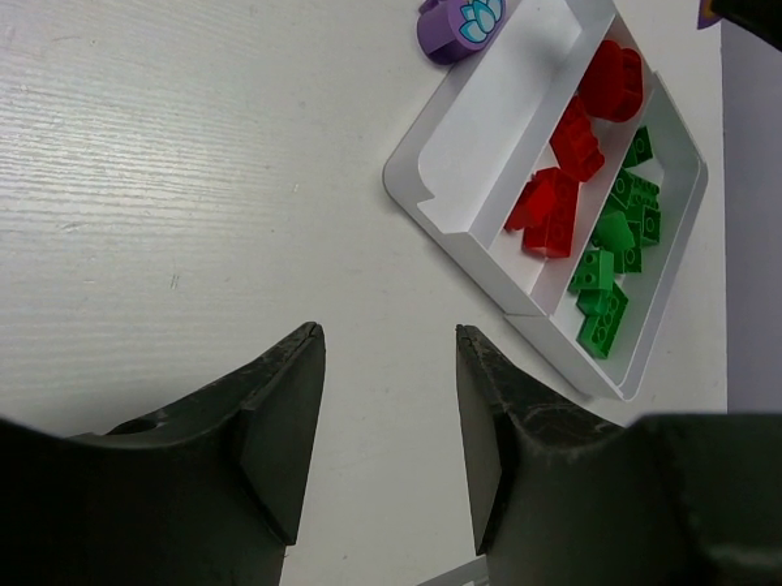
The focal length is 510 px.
Is the end effector positioned to the right of the small purple lego located at x=464, y=12? Format: JSON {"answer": false}
Please determine whether the white tray located at x=459, y=169 is within 0.1 m of the gripper's fingertips in straight-line distance. Format: JSON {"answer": false}
In camera terms, the target is the red lego located at x=575, y=143: what left/right, up/down and forward/back move should the white tray located at x=459, y=169 make to get there? (Unit: m) Round it. Count left and down and forward as positive. Format: JSON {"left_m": -0.10, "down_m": -0.03, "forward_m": 0.05}
Say whether the white tray located at x=459, y=169 appears up or down from the small purple lego located at x=464, y=12 in the image. Format: JSON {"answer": "down"}
